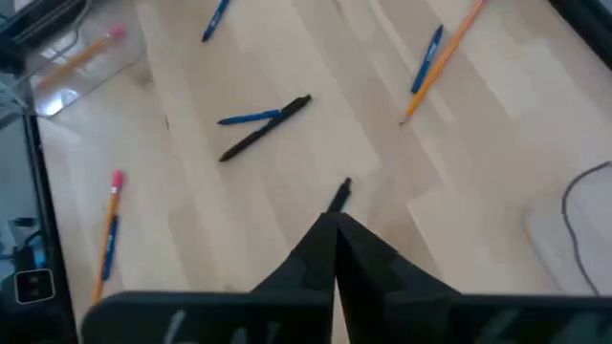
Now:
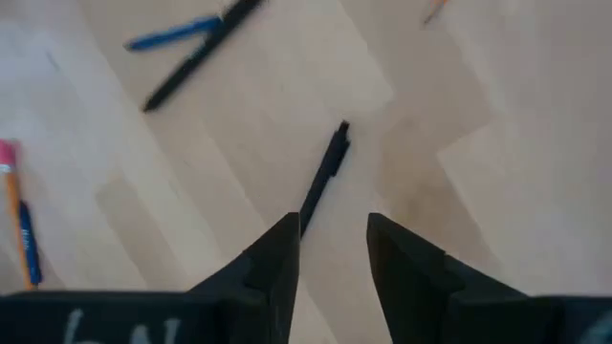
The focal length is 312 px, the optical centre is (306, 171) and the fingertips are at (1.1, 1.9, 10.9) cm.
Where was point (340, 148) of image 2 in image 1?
[344, 193]
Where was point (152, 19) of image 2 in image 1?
[239, 108]
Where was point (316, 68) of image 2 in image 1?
[333, 145]
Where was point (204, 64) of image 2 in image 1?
[265, 136]
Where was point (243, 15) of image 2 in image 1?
[295, 111]
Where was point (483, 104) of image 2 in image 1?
[434, 175]
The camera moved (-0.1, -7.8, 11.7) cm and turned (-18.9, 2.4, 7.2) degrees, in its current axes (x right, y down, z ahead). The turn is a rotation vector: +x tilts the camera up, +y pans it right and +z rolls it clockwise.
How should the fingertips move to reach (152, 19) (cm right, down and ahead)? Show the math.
In image 1: (239, 108)
Lens distortion: small
Corrected for the turn = (239, 108) rotated by (18.9, -2.4, -7.2) degrees = (200, -1)
Shift in x = 200 − 152 = 48 px
Pixels from centre = 200 − 306 = -106 px
Depth = (focal length × move right − pixels from centre × move ahead) / shift = (312 × (-0.1) − (-106) × 11.7) / 48 = (-31.2 − (-1240.2)) / 48 = 1209 / 48 = 25.2 cm
Right of the camera = (x − centre x) × depth / focal length = (152 − 306) × 25.2 / 312 = -12.4 cm
Down from the camera = (y − centre y) × depth / focal length = (19 − 171) × 25.2 / 312 = -12.3 cm
Offset = (right, down, depth) − fingertips = (-12.4, -12.3, 25.2) − (1.1, 1.9, 10.9) = (-13.5, -14.2, 14.3) cm
Would closing now pinch that exact spot? no
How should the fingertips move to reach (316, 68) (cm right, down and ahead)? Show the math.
In image 1: (333, 145)
Lens distortion: small
Corrected for the turn = (333, 145) rotated by (18.9, -2.4, -7.2) degrees = (311, 32)
Shift in y = 32 − 68 = -36 px
Pixels from centre = 32 − 171 = -139 px
Depth = (focal length × move down − pixels from centre × move ahead) / shift = (312 × (-7.8) − (-139) × 11.7) / (-36) = (-2433.6 − (-1626.3)) / (-36) = -807.3 / (-36) = 22.4 cm
Right of the camera = (x − centre x) × depth / focal length = (316 − 306) × 22.4 / 312 = 0.7 cm
Down from the camera = (y − centre y) × depth / focal length = (68 − 171) × 22.4 / 312 = -7.4 cm
Offset = (right, down, depth) − fingertips = (0.7, -7.4, 22.4) − (1.1, 1.9, 10.9) = (-0.4, -9.3, 11.5) cm
Would closing now pinch that exact spot? no
